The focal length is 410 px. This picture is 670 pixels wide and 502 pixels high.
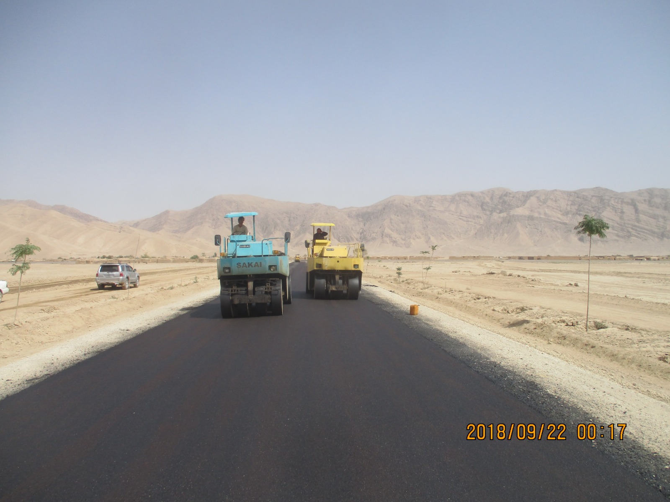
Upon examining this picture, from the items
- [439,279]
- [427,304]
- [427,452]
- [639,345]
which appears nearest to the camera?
[427,452]

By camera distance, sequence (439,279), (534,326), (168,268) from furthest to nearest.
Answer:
(168,268)
(439,279)
(534,326)

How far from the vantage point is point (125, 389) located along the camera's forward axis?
6406mm

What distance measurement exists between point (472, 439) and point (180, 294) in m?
21.4

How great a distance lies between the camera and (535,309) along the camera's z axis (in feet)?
53.9

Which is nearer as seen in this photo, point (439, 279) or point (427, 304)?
point (427, 304)

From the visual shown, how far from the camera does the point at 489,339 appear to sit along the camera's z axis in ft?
34.6

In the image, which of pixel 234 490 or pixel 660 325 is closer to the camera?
pixel 234 490

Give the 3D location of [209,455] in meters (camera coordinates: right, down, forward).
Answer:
(-1.31, 2.14, 4.26)

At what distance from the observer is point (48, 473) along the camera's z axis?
3.99 m

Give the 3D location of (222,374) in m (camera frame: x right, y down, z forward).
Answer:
(-1.96, 2.14, 7.09)

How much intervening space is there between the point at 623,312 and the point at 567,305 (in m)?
2.44

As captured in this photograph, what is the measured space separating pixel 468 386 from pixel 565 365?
3.04 meters

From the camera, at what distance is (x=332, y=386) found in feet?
20.9

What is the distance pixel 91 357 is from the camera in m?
8.67

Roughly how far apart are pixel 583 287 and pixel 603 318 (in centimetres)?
1464

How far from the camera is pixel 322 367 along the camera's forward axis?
7.43m

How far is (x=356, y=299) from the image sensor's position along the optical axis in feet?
61.0

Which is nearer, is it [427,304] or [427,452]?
[427,452]

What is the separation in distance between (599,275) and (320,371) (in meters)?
41.8

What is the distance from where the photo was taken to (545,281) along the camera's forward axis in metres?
33.3

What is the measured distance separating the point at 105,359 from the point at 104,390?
2.28 m

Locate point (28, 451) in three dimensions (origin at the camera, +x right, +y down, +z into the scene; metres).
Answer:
(-3.35, 2.19, 4.45)
